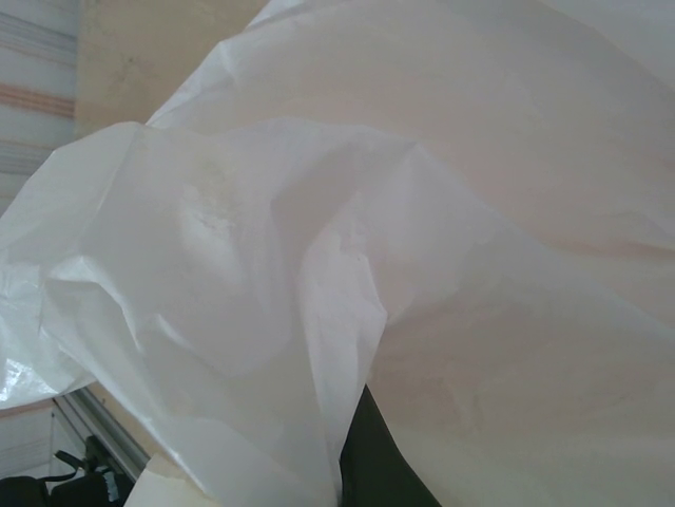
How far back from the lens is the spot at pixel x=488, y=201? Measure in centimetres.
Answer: The depth is 20.5 centimetres.
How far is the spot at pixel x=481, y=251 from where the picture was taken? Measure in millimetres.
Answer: Looks like 203 millimetres.
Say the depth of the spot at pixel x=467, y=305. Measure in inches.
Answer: Looks like 8.2 inches.
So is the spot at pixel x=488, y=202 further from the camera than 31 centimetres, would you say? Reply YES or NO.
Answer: NO
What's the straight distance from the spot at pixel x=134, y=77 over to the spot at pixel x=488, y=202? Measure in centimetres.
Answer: The distance is about 47.1 centimetres.
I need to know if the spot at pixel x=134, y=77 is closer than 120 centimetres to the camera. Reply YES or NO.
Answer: YES
